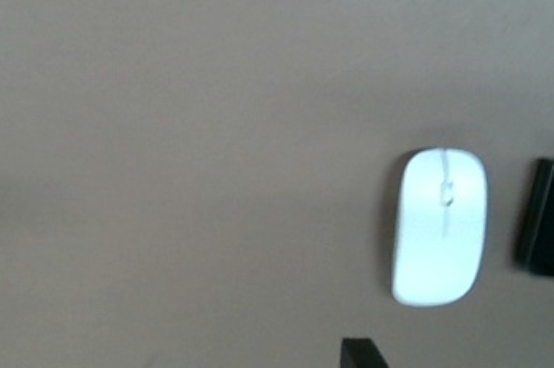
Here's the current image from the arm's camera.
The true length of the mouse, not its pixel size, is 107 millimetres.
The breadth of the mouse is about 59 millimetres.
